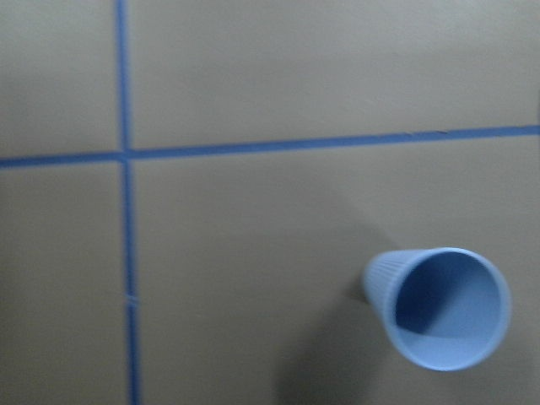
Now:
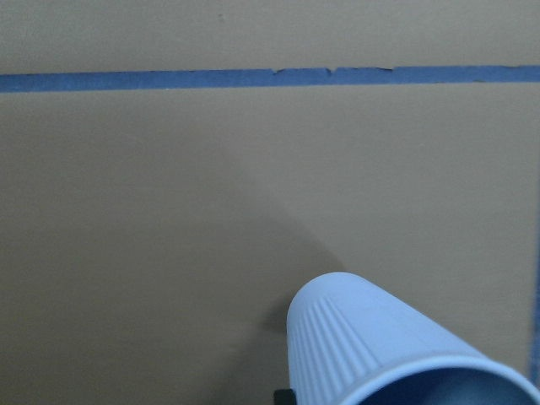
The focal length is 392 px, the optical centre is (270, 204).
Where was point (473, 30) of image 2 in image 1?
[494, 105]
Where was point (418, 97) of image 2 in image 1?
[462, 146]
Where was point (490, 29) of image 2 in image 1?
[505, 103]
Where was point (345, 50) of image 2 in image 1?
[415, 119]
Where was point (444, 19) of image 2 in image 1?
[475, 99]
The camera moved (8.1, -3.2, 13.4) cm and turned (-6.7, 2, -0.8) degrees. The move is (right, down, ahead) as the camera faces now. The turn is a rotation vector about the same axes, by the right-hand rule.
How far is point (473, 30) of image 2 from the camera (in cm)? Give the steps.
Same point in image 1: (494, 105)
Lens distortion: small
With the camera's turn undone = (494, 105) rotated by (6.7, -2, 0.8) degrees = (486, 60)
Shift in y = 60 − 30 = 30 px
Pixels from centre = 60 − 204 = -144 px
Depth = (focal length × move down − pixels from centre × move ahead) / shift = (392 × (-3.2) − (-144) × 13.4) / 30 = (-1254.4 − (-1929.6)) / 30 = 675.2 / 30 = 22.5 cm
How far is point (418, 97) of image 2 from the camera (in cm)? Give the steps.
Same point in image 1: (462, 146)
Lens distortion: small
With the camera's turn undone = (462, 146) rotated by (6.7, -2, 0.8) degrees = (451, 102)
Shift in x = 451 − 418 = 33 px
Pixels from centre = 451 − 270 = 181 px
Depth = (focal length × move right − pixels from centre × move ahead) / shift = (392 × 8.1 − 181 × 13.4) / 33 = (3175.2 − 2425.4) / 33 = 749.8 / 33 = 22.7 cm
